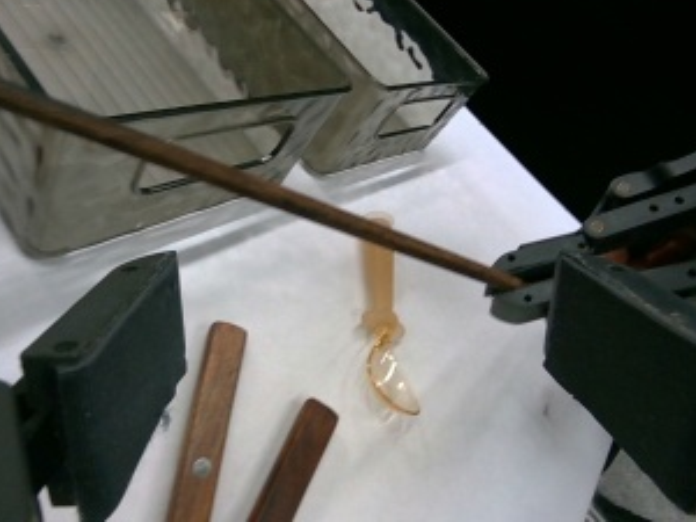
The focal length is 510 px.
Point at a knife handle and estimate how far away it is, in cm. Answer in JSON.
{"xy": [288, 474], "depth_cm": 18.9}
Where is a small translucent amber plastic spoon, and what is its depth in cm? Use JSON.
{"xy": [379, 319], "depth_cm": 26.7}
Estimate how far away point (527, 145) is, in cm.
104.4
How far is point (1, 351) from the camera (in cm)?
17.2
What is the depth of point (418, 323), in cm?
29.3
